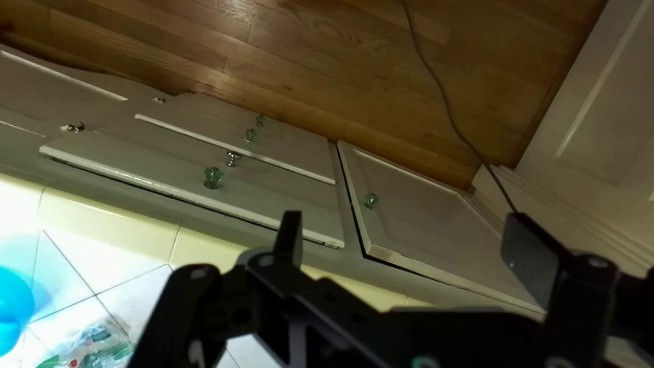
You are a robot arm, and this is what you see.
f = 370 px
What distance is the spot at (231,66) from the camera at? 121.7 centimeters
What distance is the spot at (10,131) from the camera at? 53.6 centimeters
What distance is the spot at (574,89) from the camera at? 123.7 centimeters
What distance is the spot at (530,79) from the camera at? 128.9 centimeters
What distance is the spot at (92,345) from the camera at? 49.8 centimeters
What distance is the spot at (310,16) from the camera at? 118.1 centimeters
